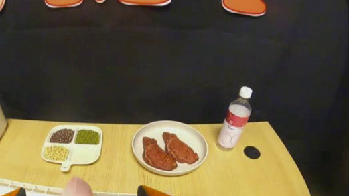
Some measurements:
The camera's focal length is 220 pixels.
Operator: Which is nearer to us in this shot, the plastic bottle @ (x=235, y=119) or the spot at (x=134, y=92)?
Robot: plastic bottle @ (x=235, y=119)
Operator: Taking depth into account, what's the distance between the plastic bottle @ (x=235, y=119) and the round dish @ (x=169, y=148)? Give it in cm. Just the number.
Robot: 17.7
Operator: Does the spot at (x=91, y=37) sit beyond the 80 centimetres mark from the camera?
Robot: No
